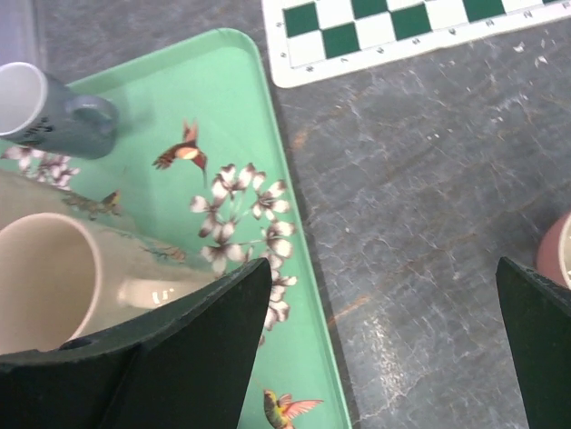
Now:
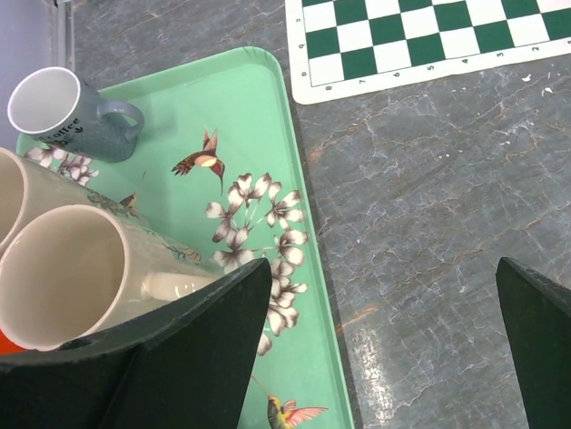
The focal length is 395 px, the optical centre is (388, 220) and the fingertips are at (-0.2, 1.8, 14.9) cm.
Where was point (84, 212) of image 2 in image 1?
[51, 220]
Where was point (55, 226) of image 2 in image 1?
[23, 236]
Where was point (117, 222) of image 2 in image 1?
[87, 229]
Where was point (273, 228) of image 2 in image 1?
[260, 220]
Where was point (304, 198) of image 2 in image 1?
[289, 188]
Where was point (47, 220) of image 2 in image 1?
[14, 230]
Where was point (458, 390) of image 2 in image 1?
[454, 378]
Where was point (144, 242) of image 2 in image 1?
[118, 247]
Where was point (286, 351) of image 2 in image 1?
[279, 345]
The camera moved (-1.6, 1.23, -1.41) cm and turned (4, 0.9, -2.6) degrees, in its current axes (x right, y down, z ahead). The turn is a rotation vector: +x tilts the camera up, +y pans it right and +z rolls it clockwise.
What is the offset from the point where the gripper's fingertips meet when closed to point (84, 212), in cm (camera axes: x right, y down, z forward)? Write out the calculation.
Same point in image 1: (51, 220)
Lens distortion: small
Corrected for the turn = (51, 220) rotated by (-4, -0.9, 2.6) degrees = (39, 232)
Shift in x = 39 - 84 = -45 px
Pixels from centre = 39 - 388 = -349 px
Depth = (focal length · move right - pixels from centre · move ahead) / shift = (395 · (-1.6) - (-349) · (-1.41)) / (-45) = (-632 - 492.09) / (-45) = -1124.09 / (-45) = 25.0 cm
Right of the camera ≈ -19.5 cm
Down from the camera ≈ -0.5 cm
Offset = (right, down, depth) - fingertips = (-19.5, -0.5, 25.0) - (-0.2, 1.8, 14.9) = (-19.3, -2.3, 10.1) cm
Between the fingers? no
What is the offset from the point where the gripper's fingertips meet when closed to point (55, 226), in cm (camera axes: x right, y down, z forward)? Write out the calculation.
Same point in image 1: (23, 236)
Lens distortion: small
Corrected for the turn = (23, 236) rotated by (-4, -0.9, 2.6) degrees = (9, 247)
Shift in x = 9 - 55 = -46 px
Pixels from centre = 9 - 388 = -379 px
Depth = (focal length · move right - pixels from centre · move ahead) / shift = (395 · (-1.6) - (-379) · (-1.41)) / (-46) = (-632 - 534.39) / (-46) = -1166.39 / (-46) = 25.4 cm
Right of the camera ≈ -21.7 cm
Down from the camera ≈ 0.4 cm
Offset = (right, down, depth) - fingertips = (-21.7, 0.4, 25.4) - (-0.2, 1.8, 14.9) = (-21.5, -1.4, 10.5) cm
Between the fingers? no
